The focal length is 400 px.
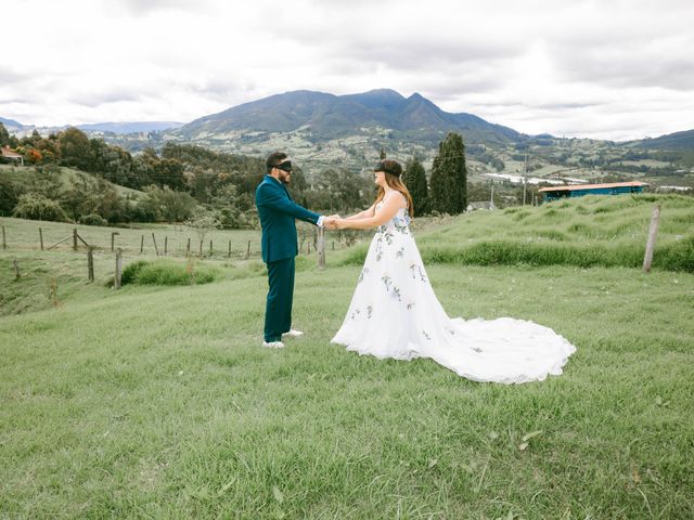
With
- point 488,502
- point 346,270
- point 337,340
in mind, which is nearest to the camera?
point 488,502

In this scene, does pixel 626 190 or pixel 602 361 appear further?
pixel 626 190

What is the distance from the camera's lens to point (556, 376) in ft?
15.6

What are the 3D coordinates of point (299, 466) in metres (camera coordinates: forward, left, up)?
(3.37, 0.40, -1.74)

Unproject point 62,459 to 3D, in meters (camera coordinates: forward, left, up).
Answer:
(3.67, 2.61, -1.83)

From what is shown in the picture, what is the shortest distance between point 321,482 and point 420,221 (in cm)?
4191

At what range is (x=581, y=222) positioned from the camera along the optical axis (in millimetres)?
17141

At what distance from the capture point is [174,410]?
175 inches

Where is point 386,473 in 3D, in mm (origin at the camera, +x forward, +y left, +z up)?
(3324, -329, -1778)

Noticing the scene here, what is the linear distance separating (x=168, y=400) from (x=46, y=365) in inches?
126

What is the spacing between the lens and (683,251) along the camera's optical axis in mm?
11664

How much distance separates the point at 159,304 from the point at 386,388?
8.05 metres

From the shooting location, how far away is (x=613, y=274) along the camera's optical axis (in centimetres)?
1138

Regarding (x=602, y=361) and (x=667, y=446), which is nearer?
(x=667, y=446)

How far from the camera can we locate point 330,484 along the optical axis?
3.21 m

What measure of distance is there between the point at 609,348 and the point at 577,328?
37.8 inches

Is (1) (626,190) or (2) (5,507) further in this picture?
(1) (626,190)

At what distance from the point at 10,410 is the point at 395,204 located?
556 cm

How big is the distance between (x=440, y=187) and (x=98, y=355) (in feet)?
180

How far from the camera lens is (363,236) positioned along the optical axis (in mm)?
46469

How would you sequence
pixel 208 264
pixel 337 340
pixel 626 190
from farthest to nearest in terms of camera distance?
pixel 626 190 → pixel 208 264 → pixel 337 340

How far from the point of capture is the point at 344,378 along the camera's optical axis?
508 centimetres

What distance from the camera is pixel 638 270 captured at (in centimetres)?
1180
